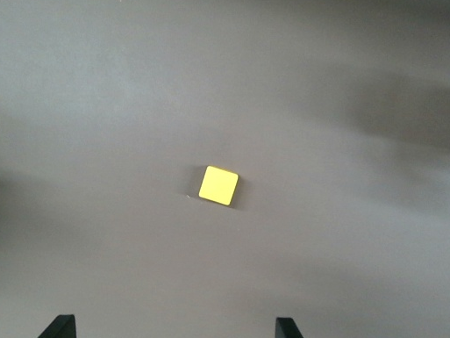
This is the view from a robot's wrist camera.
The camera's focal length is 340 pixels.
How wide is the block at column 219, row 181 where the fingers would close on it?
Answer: Approx. 2.0 inches.
